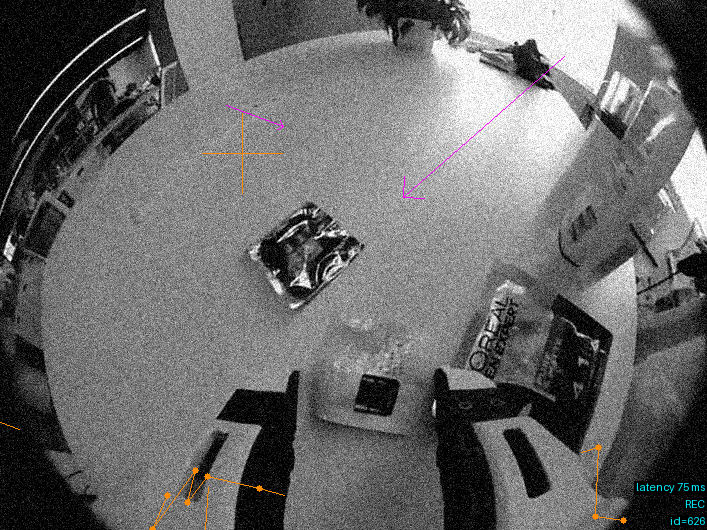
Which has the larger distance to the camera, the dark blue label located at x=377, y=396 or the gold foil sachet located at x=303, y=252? gold foil sachet
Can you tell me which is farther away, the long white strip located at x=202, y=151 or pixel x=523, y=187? long white strip located at x=202, y=151
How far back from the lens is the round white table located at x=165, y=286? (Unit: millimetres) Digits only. 149
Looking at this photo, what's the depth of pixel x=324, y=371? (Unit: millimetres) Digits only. 124
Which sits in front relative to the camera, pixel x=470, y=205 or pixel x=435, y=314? pixel x=435, y=314
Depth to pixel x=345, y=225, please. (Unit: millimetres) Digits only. 169
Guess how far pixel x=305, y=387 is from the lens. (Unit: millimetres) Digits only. 120
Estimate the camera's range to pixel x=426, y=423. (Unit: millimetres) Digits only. 108
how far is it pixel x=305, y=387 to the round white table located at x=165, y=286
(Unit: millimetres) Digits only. 147
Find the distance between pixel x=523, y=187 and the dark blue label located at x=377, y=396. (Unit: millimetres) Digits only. 238
